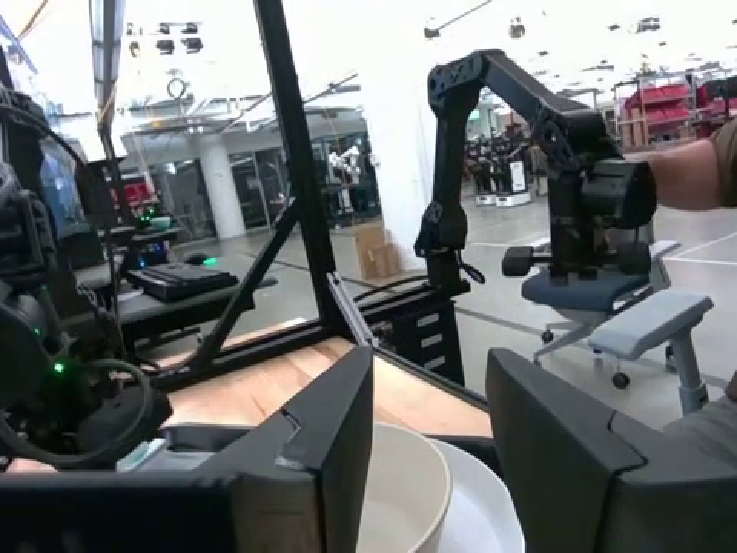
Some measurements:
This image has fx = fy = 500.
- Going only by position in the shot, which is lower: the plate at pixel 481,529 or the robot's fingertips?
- the plate at pixel 481,529
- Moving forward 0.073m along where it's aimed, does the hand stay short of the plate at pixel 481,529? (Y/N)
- Y
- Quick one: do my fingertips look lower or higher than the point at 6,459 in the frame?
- higher
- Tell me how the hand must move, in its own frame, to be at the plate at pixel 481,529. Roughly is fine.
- right by 2in, then down by 9in, then forward by 7in
